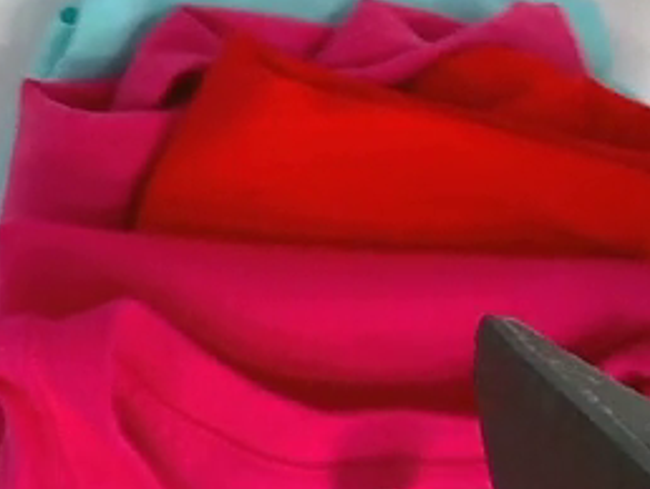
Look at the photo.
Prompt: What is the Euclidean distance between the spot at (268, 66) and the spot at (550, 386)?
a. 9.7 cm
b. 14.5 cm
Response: b. 14.5 cm

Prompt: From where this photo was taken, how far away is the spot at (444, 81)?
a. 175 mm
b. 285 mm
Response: b. 285 mm

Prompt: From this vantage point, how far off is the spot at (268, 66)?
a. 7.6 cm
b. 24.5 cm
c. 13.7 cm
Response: b. 24.5 cm

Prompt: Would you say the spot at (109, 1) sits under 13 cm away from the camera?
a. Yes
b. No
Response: b. No

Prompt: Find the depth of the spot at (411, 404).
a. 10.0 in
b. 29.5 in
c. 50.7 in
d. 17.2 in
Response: a. 10.0 in

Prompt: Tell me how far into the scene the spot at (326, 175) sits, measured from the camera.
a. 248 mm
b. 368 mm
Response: a. 248 mm

